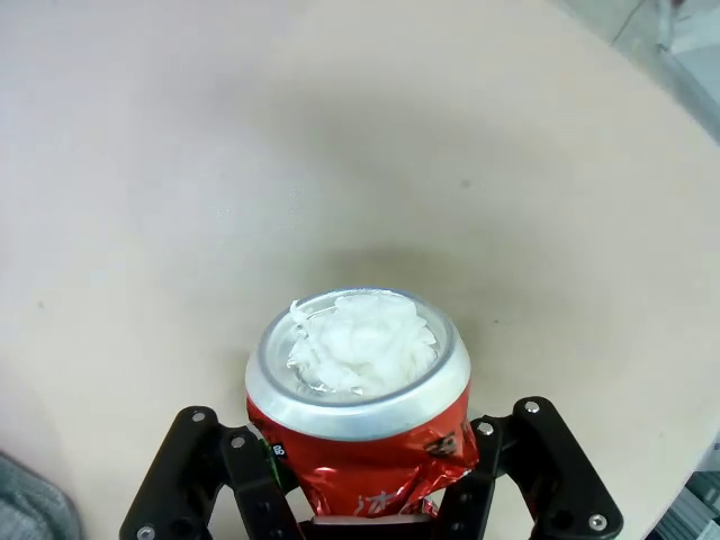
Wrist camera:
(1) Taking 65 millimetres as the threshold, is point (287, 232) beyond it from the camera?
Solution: Yes
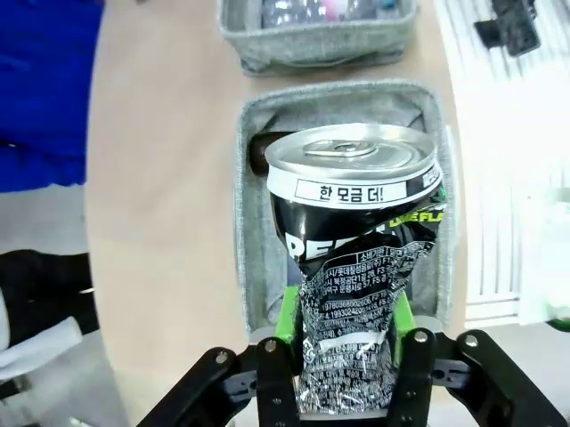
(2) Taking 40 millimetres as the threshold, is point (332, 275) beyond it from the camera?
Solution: Yes
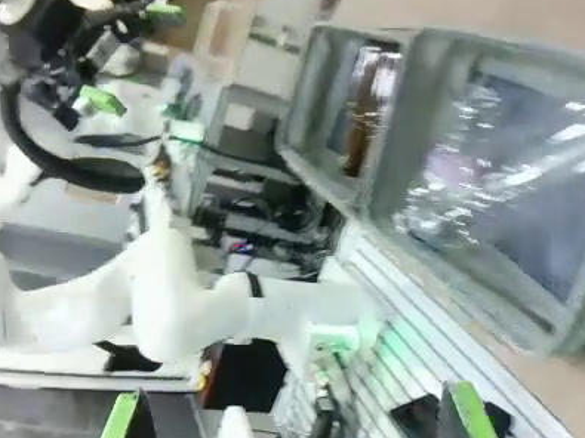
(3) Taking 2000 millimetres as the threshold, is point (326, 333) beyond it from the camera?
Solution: No
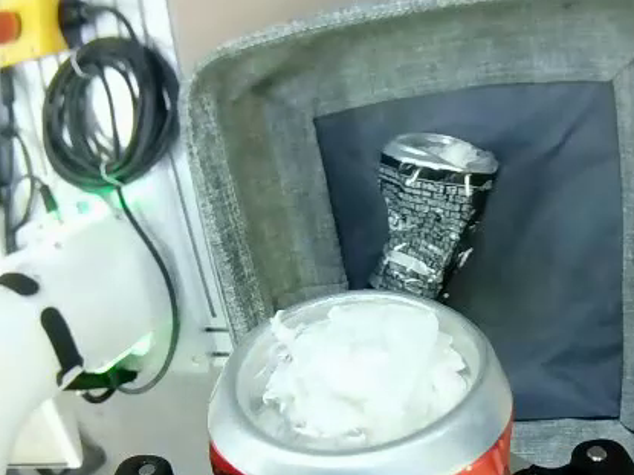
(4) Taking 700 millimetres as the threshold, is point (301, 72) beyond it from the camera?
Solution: No
